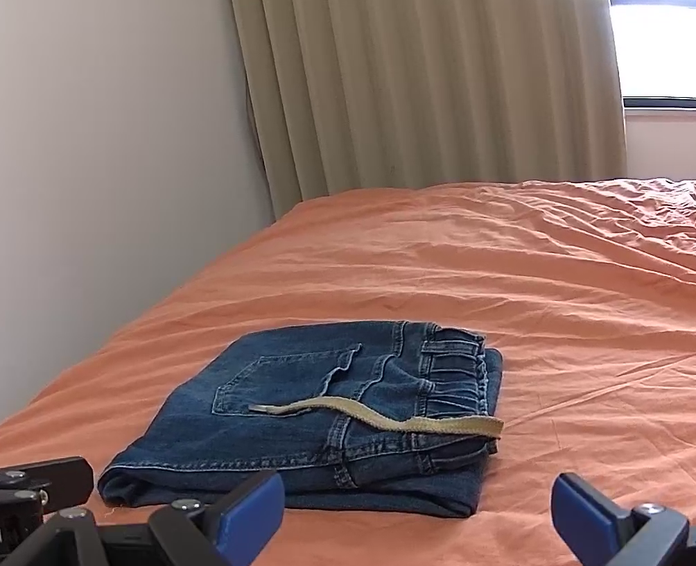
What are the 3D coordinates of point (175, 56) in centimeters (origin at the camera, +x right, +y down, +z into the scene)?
(-61.8, -79.7, 162.1)

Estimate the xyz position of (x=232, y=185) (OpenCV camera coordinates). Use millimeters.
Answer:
(-444, -376, 1931)

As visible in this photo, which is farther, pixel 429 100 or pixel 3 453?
pixel 429 100

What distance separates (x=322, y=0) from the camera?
1.808 metres

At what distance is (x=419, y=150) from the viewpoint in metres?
1.863

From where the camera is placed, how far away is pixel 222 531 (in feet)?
0.298

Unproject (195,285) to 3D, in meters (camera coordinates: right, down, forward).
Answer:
(-0.279, -0.001, 0.921)

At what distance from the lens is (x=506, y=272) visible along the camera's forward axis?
72.1 cm

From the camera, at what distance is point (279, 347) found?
0.567 m

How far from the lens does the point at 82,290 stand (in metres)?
1.240

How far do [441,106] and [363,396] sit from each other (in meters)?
1.566

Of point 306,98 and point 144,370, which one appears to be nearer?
point 144,370

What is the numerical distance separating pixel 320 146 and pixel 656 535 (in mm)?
2013

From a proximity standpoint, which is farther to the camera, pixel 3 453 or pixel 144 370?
pixel 144 370

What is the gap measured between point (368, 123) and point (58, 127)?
1.124 m

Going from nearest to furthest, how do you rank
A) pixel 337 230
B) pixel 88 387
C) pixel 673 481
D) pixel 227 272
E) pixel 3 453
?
pixel 673 481
pixel 3 453
pixel 88 387
pixel 227 272
pixel 337 230

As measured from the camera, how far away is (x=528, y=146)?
1725 millimetres

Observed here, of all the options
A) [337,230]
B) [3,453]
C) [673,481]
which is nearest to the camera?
[673,481]

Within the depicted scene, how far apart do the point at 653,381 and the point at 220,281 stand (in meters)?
0.708

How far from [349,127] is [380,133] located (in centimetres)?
12.1

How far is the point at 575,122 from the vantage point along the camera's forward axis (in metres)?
1.633

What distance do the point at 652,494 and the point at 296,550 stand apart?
258mm

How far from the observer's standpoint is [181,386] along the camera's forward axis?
539mm
